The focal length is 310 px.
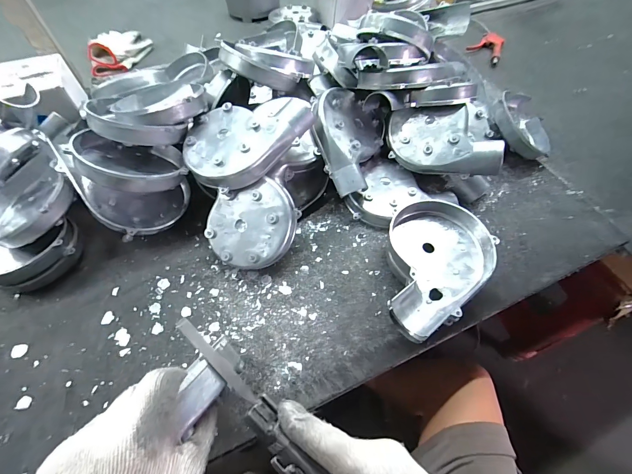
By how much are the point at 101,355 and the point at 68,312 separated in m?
0.09

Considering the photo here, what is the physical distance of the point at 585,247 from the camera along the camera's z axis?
19.69 inches

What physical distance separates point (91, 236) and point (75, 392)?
237 millimetres

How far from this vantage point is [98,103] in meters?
0.47

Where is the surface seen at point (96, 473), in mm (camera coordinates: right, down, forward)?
(-127, 137, 178)

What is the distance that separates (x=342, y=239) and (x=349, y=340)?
168 mm

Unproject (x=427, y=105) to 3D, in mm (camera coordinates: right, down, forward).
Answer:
(190, -223, 526)

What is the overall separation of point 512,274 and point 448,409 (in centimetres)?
25.6

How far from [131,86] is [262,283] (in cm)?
39.3

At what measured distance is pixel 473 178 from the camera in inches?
21.70

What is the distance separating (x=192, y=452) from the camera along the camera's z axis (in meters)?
0.23

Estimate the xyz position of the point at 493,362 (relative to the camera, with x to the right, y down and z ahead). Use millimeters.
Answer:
(608, 430, 1059)

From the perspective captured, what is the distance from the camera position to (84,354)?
1.367ft

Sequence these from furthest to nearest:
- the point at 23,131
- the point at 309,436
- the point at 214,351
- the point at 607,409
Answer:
the point at 607,409, the point at 23,131, the point at 214,351, the point at 309,436

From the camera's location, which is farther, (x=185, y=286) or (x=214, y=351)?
(x=185, y=286)

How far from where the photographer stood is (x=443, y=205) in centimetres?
48.7

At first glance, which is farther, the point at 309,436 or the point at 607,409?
the point at 607,409

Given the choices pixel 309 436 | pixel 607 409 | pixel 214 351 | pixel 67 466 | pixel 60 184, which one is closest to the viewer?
pixel 67 466

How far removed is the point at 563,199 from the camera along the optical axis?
556 millimetres

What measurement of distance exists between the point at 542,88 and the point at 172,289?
92.4 cm

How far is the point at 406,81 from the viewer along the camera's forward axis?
49.9 cm

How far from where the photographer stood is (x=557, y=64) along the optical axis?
78.0 cm
